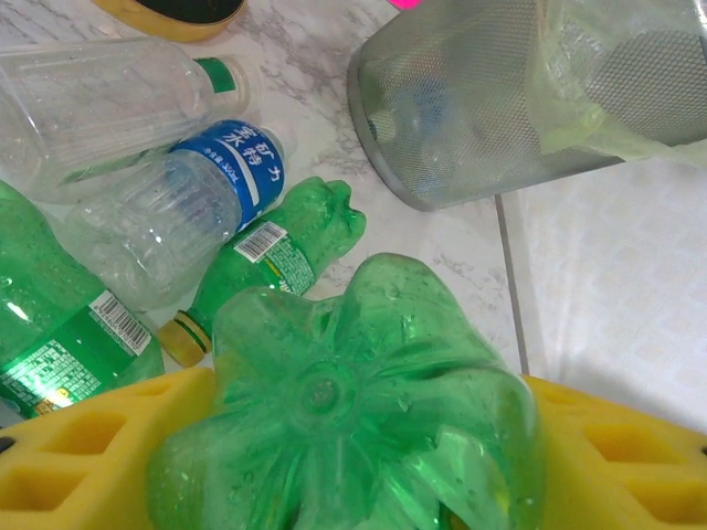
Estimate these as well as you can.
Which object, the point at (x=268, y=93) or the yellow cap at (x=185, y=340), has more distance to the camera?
point at (x=268, y=93)
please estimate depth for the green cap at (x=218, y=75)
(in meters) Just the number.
0.270
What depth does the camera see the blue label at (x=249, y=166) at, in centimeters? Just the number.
25.6
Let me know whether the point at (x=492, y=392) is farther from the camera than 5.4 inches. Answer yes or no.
no
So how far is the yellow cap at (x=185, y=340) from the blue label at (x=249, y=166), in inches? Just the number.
4.2
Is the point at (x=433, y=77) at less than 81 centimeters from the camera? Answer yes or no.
yes
